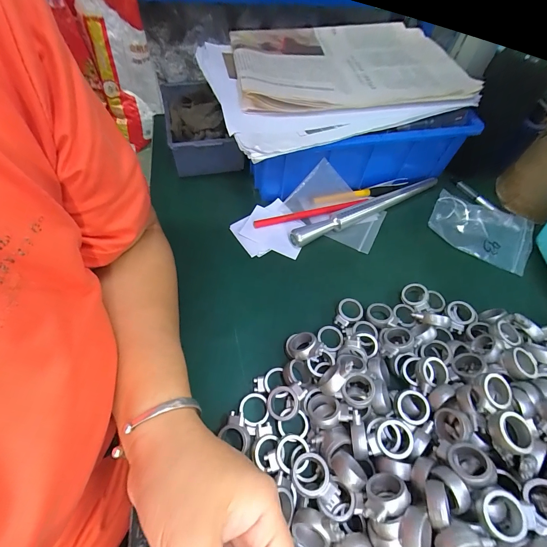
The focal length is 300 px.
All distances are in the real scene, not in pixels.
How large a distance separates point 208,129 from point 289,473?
39.4cm

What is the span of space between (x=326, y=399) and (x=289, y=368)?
3.9 cm

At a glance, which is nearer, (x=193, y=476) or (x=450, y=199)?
(x=193, y=476)

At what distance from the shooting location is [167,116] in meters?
0.409

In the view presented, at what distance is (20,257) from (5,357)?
45 millimetres

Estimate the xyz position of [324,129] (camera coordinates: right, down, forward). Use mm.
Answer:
(57, -162, 335)

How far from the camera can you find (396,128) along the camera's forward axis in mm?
341

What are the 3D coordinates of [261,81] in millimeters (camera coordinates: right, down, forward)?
(-14, -230, 356)

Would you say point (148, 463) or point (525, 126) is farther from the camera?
point (525, 126)

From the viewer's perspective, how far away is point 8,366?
0.135m

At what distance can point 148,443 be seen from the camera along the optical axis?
0.539 feet

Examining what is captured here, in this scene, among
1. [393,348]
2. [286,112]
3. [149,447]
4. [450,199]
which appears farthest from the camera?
[450,199]

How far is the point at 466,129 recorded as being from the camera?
0.361m

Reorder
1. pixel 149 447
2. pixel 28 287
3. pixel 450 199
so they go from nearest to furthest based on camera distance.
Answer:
pixel 28 287 < pixel 149 447 < pixel 450 199

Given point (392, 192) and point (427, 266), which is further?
point (392, 192)

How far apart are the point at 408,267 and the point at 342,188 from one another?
0.132 metres

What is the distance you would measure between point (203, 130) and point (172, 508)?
0.398 metres

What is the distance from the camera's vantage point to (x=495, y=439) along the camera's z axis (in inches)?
8.18

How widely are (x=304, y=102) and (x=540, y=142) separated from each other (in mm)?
287

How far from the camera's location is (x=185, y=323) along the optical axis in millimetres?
288

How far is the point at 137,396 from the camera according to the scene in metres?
0.186

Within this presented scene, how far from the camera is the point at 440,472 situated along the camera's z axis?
0.663 ft

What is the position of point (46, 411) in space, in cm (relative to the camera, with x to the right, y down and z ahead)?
(-11.5, 7.0, 15.1)
